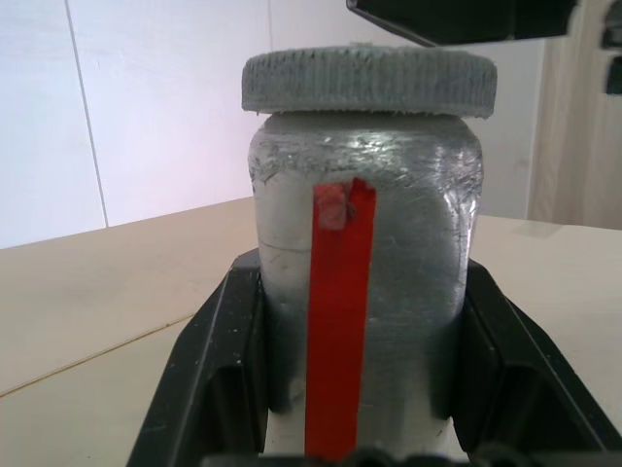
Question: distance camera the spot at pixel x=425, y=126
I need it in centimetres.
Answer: The z-distance from the camera to the spot at pixel x=425, y=126 is 6.1 cm.

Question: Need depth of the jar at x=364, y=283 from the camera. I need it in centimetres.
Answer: The distance from the camera to the jar at x=364, y=283 is 6.0 cm.

